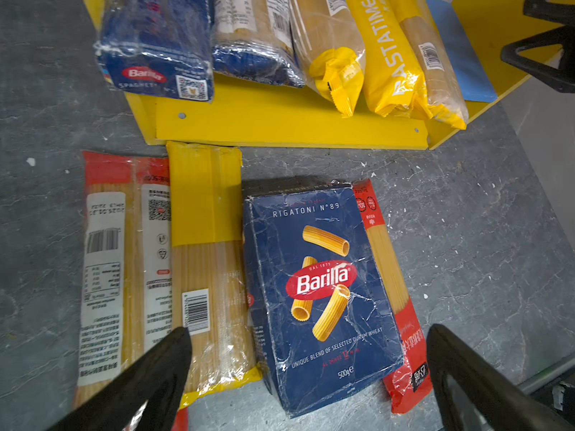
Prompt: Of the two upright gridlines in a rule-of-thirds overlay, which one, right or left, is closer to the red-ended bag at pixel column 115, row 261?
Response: left

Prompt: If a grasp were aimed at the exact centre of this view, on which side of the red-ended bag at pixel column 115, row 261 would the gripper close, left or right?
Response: right

